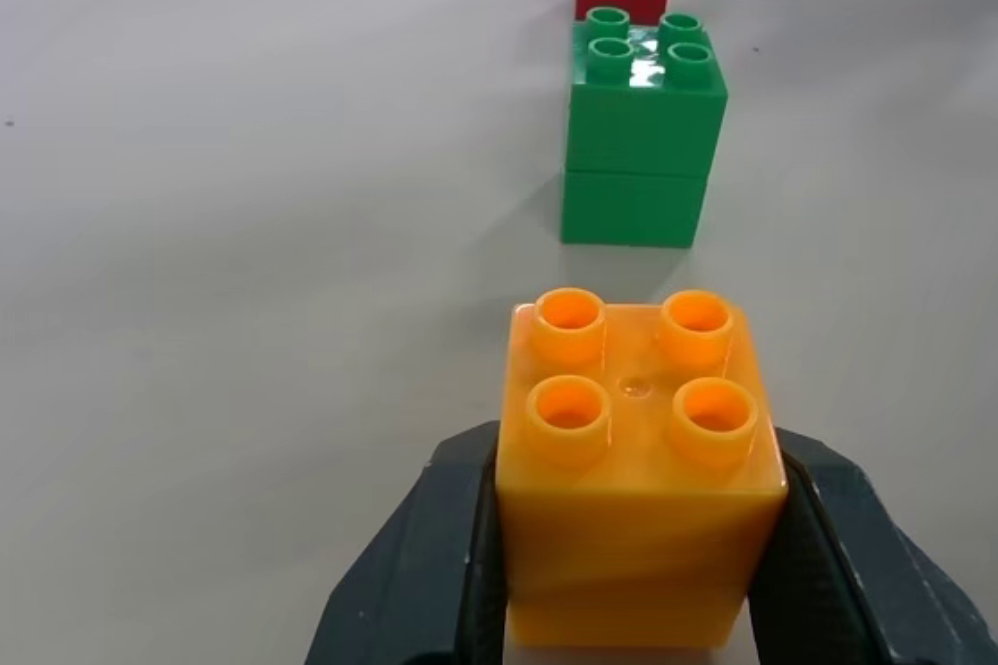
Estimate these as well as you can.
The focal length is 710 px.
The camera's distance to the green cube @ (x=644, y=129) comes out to 14.6 cm.
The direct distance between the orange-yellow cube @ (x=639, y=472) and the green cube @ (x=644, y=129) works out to 9.6 cm.
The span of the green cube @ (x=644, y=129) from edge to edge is 3.1 cm.
